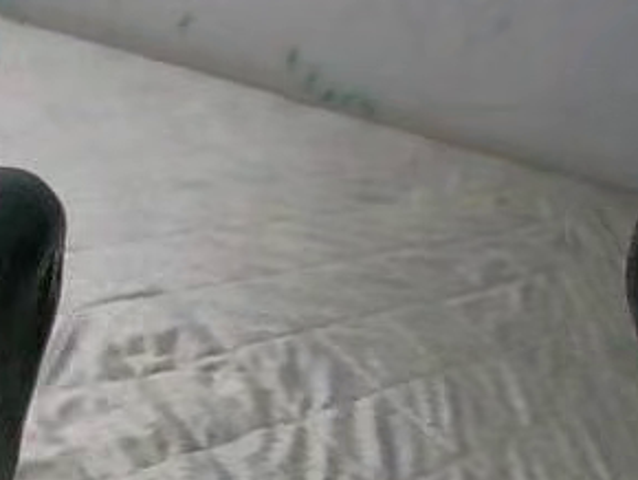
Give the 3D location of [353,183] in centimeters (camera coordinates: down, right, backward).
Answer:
(-7.6, 4.6, -121.0)

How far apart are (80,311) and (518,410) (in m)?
0.41

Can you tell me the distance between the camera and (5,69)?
3.978 ft

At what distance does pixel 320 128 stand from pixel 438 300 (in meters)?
0.45

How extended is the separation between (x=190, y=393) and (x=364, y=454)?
0.15 meters

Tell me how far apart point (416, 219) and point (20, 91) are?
1.791ft

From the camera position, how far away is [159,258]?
900 mm

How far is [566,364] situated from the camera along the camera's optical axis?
95.3 cm

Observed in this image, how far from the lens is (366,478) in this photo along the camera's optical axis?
705 mm

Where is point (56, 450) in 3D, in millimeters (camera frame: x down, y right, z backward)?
(147, -184, -635)

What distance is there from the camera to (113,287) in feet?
2.72

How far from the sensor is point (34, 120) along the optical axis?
109.7 cm

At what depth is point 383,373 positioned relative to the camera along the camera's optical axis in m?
0.84

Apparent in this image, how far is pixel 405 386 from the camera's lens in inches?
32.76

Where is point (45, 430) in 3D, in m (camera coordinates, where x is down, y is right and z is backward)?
(0.136, -0.197, -0.649)

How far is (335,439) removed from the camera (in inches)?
29.01
